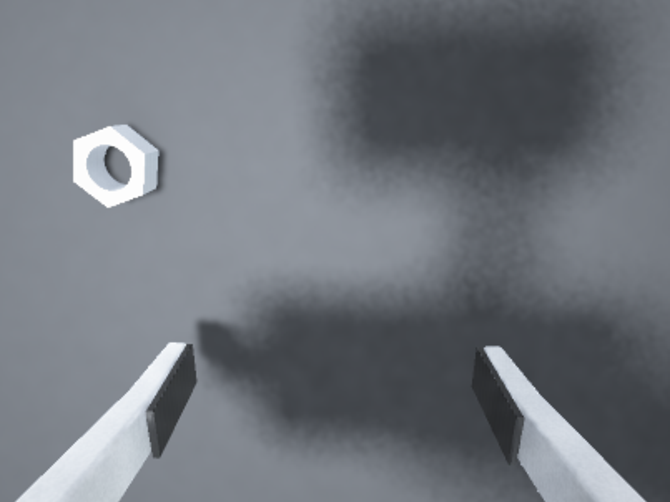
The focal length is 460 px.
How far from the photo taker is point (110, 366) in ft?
0.514

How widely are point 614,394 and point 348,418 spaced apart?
0.294 ft

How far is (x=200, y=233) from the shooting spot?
0.141 metres

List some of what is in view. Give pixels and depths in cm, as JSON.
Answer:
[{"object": "nut", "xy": [97, 172], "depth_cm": 13.0}]

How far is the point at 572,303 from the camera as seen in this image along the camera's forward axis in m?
0.146

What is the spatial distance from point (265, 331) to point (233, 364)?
17mm

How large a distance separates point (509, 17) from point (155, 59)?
0.094m

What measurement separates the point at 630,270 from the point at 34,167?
0.182 meters

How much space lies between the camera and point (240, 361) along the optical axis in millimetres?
155

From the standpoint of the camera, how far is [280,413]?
6.34 inches

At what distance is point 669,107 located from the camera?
128 millimetres

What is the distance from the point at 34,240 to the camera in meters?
0.143

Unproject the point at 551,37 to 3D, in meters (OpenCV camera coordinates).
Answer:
(0.056, -0.055, 0.123)

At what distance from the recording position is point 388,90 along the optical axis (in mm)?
128

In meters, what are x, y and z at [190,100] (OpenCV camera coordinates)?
(-0.041, -0.042, 0.129)
